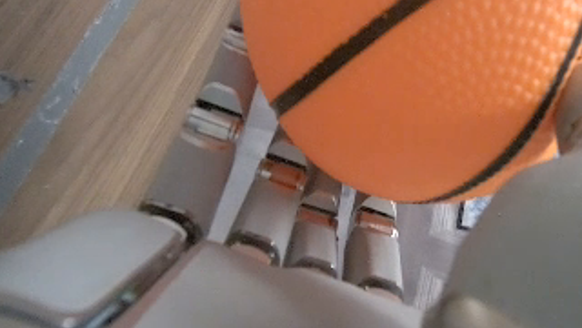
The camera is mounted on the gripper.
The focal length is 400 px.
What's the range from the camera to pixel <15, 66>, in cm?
Pixel <15, 66> sits about 23.5 cm away.
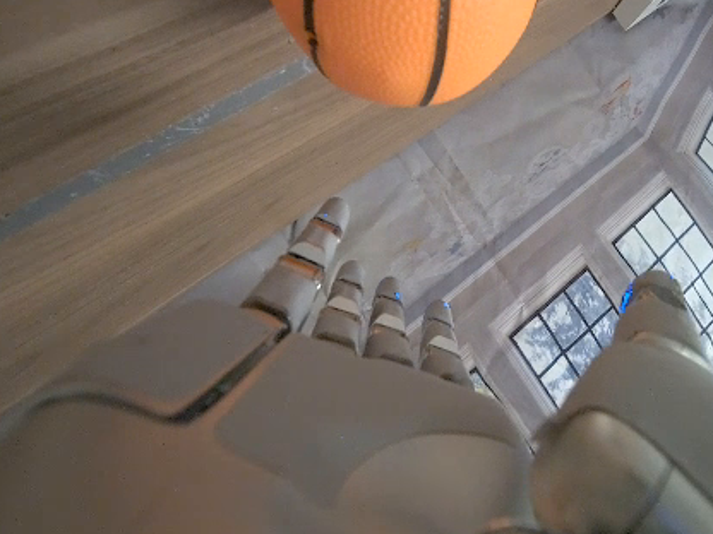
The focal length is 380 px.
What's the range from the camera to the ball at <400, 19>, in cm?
The ball at <400, 19> sits about 11.8 cm away.
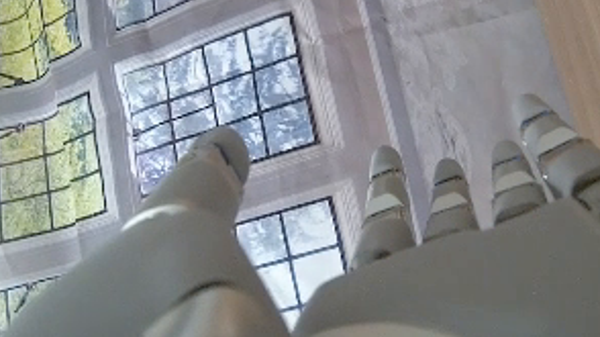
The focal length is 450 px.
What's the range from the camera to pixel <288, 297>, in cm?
Pixel <288, 297> sits about 58.7 cm away.
